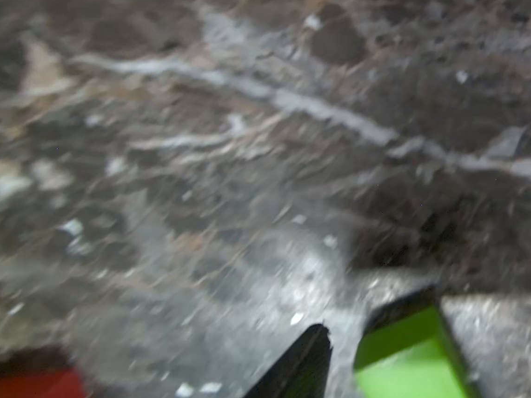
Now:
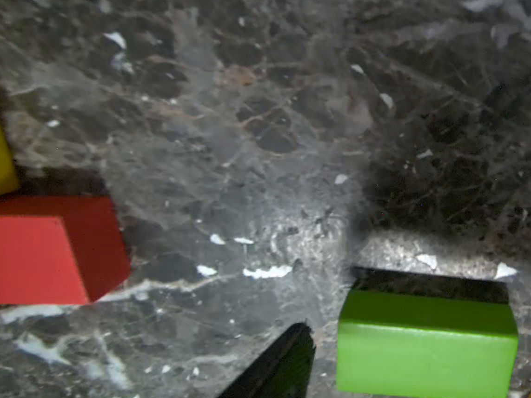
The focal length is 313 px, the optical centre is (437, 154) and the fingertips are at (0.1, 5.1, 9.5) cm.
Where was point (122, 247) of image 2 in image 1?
out of view
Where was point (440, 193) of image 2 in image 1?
[393, 316]
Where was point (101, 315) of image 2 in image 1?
out of view
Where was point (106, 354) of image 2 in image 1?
out of view
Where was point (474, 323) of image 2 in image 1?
out of view
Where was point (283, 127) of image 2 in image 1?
[236, 281]
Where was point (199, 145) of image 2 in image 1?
[158, 308]
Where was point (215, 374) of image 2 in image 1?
out of view
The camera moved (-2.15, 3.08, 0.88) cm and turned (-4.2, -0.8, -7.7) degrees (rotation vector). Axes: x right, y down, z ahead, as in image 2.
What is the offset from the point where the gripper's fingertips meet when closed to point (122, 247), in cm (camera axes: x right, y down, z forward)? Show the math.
In image 1: out of view, so can't triangulate
Depth: about 11.0 cm
Right of the camera: about -11.1 cm
Down from the camera: about 3.0 cm
Offset = (right, down, depth) - fingertips = (-11.1, 3.0, 11.0) - (0.1, 5.1, 9.5) = (-11.2, -2.1, 1.5) cm
Between the fingers? no
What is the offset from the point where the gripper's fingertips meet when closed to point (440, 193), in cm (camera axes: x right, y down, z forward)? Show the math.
In image 1: (393, 316)
Lens distortion: small, but non-square pixels can throw off triangulation
Depth: about 10.6 cm
Right of the camera = (x - centre x) * depth / focal length = (440 - 437) * 10.6 / 313 = 0.1 cm
Down from the camera = (y - centre y) * depth / focal length = (193 - 154) * 10.6 / 313 = 1.3 cm
Offset = (right, down, depth) - fingertips = (0.1, 1.3, 10.6) - (0.1, 5.1, 9.5) = (0.0, -3.8, 1.1) cm
Between the fingers? no
